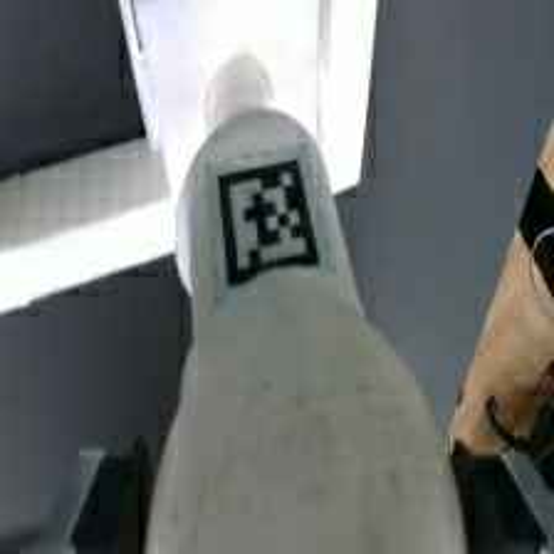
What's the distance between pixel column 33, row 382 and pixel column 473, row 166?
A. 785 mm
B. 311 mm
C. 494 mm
B
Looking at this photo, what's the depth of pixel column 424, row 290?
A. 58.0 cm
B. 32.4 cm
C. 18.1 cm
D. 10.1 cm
B
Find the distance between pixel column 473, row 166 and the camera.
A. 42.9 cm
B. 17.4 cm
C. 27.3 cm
C
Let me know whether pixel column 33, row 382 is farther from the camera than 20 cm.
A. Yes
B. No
A
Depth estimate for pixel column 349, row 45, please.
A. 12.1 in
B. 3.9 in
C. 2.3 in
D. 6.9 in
D
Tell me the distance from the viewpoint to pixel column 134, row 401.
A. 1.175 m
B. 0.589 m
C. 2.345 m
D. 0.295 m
D
